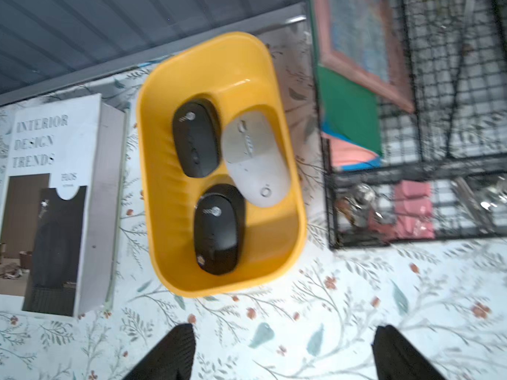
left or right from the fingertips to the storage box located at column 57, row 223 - Left
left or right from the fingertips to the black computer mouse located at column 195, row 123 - Left
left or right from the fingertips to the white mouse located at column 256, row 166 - Left
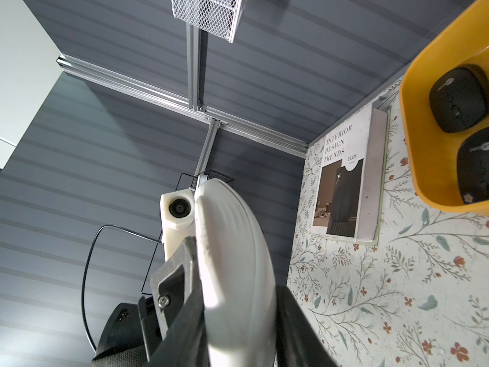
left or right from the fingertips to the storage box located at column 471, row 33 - Right
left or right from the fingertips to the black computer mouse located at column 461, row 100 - Right
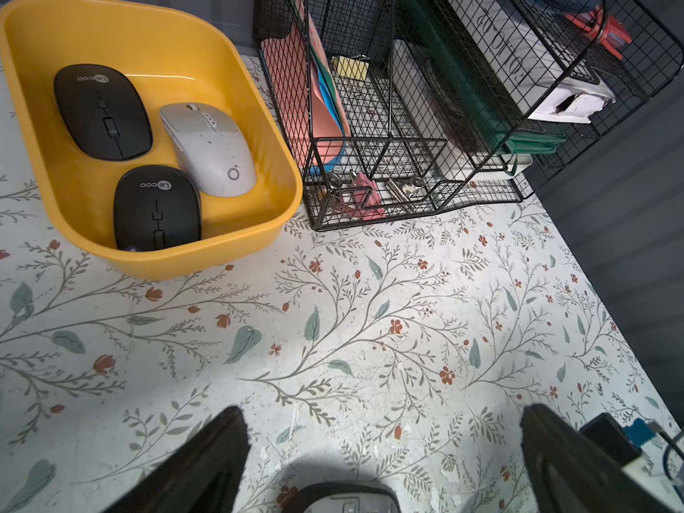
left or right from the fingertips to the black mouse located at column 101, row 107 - Left
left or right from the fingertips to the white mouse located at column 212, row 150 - Left
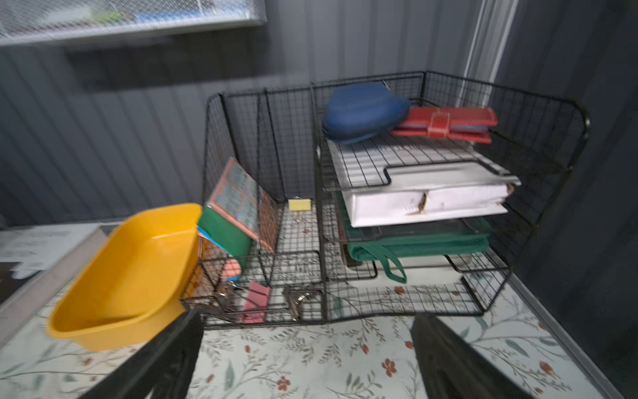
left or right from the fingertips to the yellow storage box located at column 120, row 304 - Left
